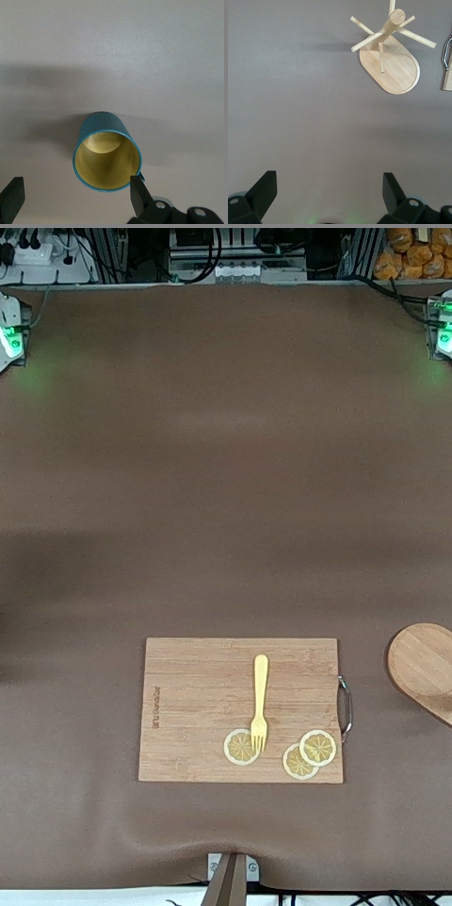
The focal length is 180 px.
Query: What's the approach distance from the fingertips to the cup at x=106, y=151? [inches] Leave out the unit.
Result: 5.7
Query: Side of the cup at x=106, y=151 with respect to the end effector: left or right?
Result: right
